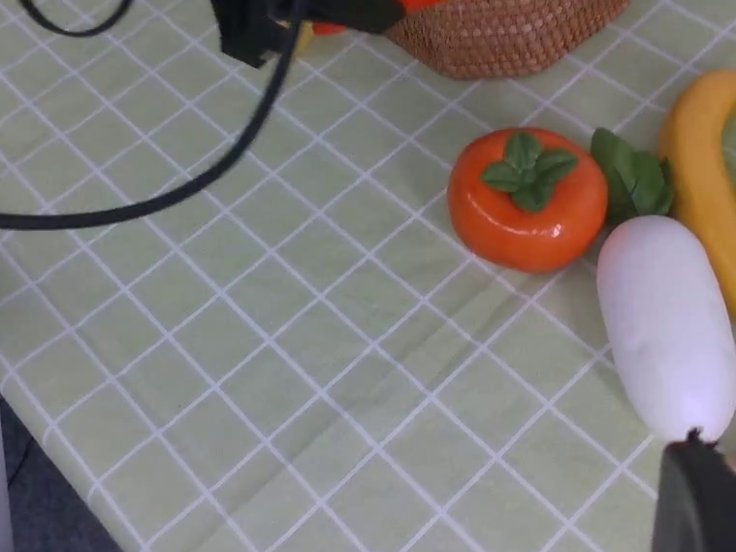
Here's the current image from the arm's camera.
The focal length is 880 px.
What's the range from the camera to the spot at pixel (183, 61)? [centimetres] Leave out the unit.

66.0

Depth of the spot at pixel (716, 174) from the viewer? [centimetres] Leave out the unit.

48.3

Give me the range from the camera to the spot at pixel (568, 201). [centimetres] Leave out the unit.

46.9

The spot at pixel (541, 439) is how far from the camera? [centimetres] Leave out the unit.

45.0

Checking: how far is the spot at pixel (611, 170) from my camera right now? [centimetres] Leave out the unit.

49.1

please estimate depth for the spot at pixel (601, 267)
[centimetres] Leave out the unit.

45.7

